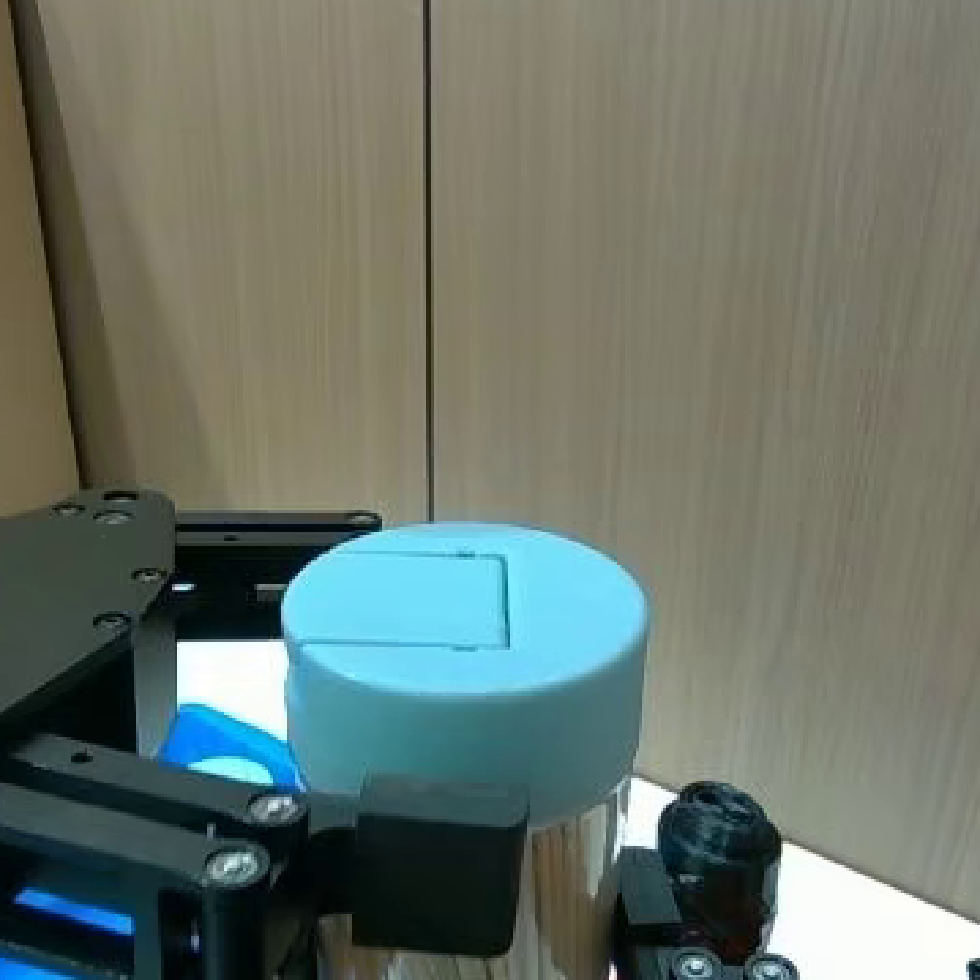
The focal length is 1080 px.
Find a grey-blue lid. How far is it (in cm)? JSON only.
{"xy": [462, 653], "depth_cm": 12.2}
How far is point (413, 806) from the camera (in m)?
0.11
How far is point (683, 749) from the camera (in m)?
0.61
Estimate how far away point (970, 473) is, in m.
0.47
